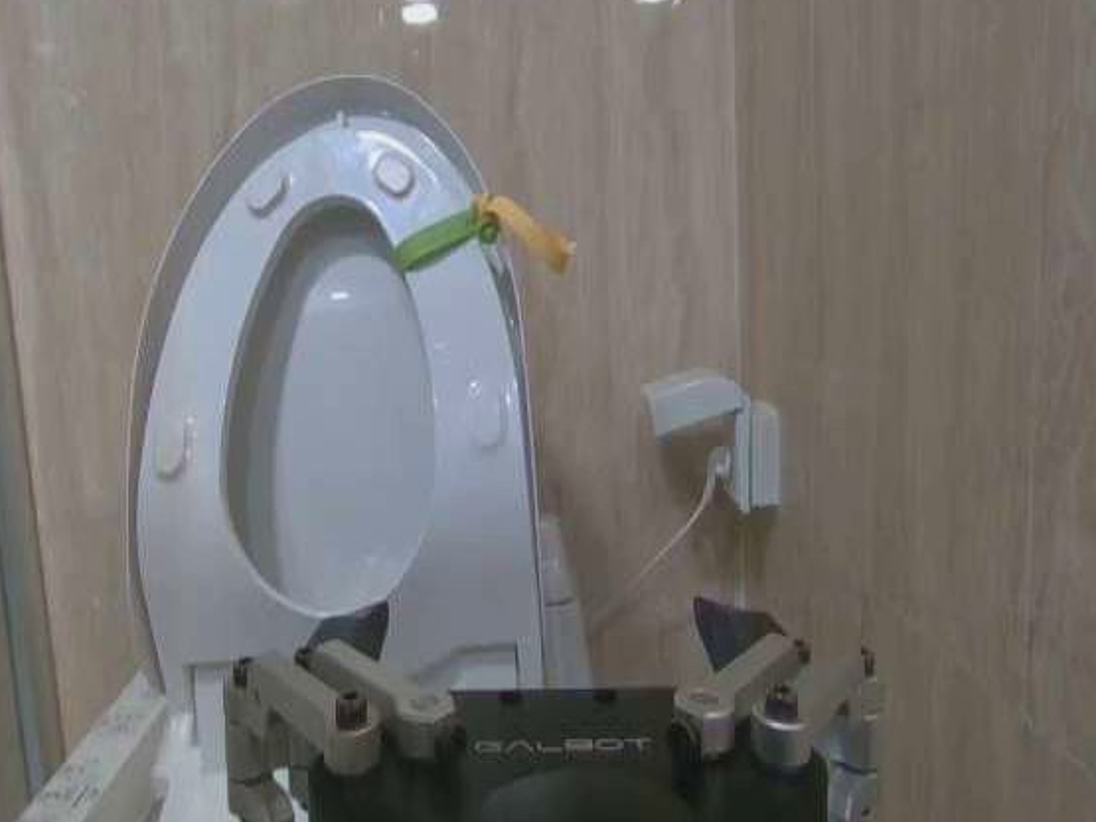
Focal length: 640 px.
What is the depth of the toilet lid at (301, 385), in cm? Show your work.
Physical size ≈ 36.8 cm
Edge pixels: (133, 395), (522, 373)
Apparent size = sqrt((522 - 133)^2 + (395 - 373)^2) = 390 px
Depth = focal length * physical size / apparent size = 640 * 36.8 / 390 = 60.4 cm
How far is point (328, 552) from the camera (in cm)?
64.4
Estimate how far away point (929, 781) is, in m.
0.506
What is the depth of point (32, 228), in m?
0.920
